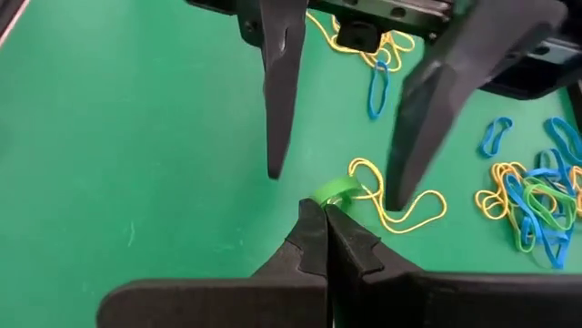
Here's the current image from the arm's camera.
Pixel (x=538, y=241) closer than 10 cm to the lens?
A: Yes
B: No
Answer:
B
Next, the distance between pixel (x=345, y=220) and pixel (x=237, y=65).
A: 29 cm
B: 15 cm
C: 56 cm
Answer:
A
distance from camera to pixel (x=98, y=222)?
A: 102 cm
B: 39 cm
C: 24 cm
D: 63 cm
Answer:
C
